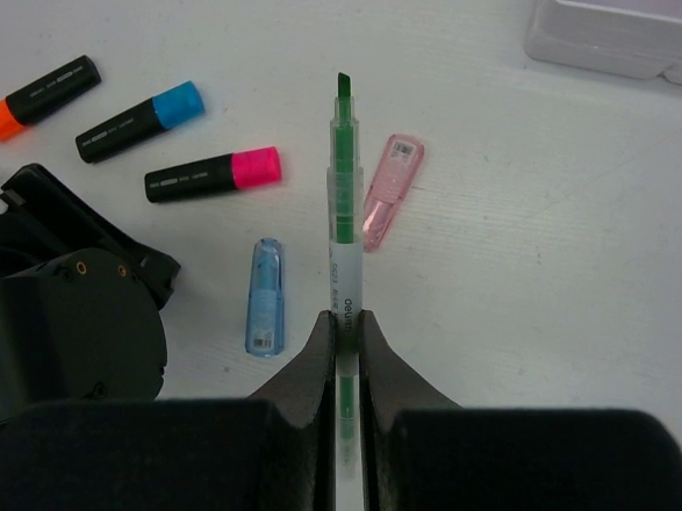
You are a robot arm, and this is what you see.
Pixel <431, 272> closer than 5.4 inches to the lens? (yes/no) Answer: no
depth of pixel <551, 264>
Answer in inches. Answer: about 12.2 inches
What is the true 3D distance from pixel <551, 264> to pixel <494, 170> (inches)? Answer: about 3.0 inches
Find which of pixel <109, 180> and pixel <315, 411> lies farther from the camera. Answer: pixel <109, 180>
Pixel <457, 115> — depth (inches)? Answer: about 12.8 inches
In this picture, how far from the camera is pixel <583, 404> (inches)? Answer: about 11.9 inches
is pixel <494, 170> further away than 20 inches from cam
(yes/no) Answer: no
